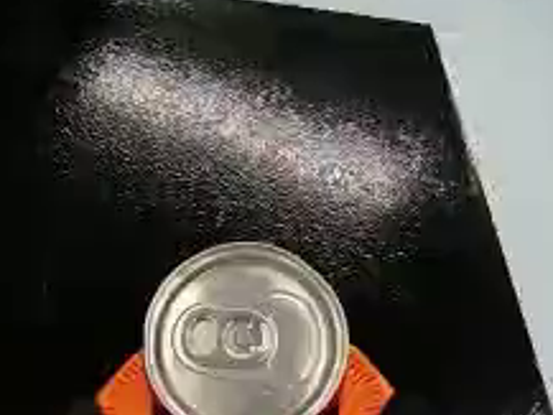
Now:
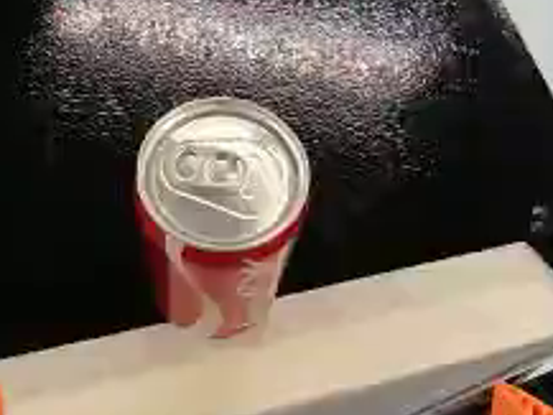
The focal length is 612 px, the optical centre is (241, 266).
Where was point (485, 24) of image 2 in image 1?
[479, 248]
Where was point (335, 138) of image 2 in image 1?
hidden
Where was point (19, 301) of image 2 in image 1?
out of view
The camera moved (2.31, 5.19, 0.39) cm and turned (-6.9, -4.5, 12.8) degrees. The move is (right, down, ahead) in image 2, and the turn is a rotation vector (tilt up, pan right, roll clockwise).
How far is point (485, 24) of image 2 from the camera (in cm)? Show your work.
Same point in image 1: (479, 248)
Lens distortion: small
Corrected for the turn = (479, 248) rotated by (6.9, 4.5, -12.8) degrees = (521, 111)
Shift in y = 111 − 24 = 87 px
Pixels from centre = 111 − 266 = -155 px
Depth = (focal length × move down − pixels from centre × move ahead) / shift = (612 × 5.19 − (-155) × 0.39) / 87 = (3176.28 − (-60.45)) / 87 = 3236.73 / 87 = 37.2 cm
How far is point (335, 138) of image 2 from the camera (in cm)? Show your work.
Same point in image 1: hidden, so can't triangulate
Depth by eye ≈ 32.7 cm
